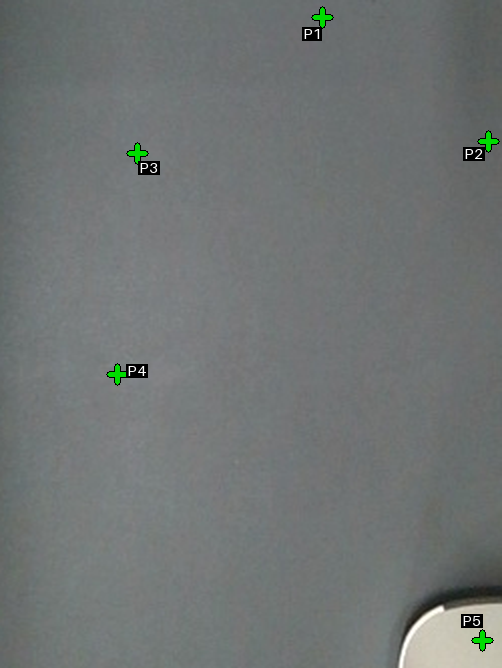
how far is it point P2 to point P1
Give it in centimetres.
15.8 cm.
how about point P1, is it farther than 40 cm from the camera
Yes.
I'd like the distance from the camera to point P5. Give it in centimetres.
57.4 cm.
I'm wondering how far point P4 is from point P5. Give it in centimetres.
32.7 cm.
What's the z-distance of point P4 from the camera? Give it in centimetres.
60.2 cm.
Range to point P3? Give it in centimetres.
57.1 cm.
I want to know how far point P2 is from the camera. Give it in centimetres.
56.7 cm.
